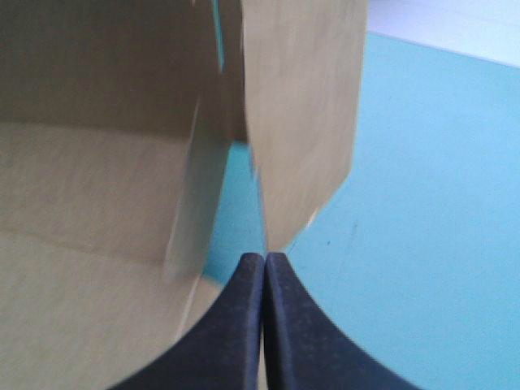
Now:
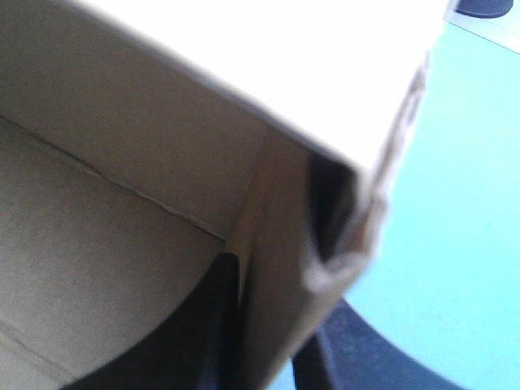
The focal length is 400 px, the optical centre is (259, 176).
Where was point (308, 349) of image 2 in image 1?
on the gripper
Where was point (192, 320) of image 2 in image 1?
on the gripper
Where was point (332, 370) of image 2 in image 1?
on the gripper
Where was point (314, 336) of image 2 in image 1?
on the gripper
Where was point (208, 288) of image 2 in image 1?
on the gripper
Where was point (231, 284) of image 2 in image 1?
on the gripper
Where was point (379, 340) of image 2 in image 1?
on the gripper
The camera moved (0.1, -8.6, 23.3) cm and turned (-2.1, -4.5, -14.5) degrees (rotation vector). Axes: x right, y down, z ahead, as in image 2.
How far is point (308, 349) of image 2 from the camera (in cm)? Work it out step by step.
Same point in image 1: it moves with the camera, so can't triangulate
Depth by eye ≈ 8.1 cm
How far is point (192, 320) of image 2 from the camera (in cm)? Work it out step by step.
Same point in image 1: it moves with the camera, so can't triangulate
Depth by eye ≈ 8.1 cm
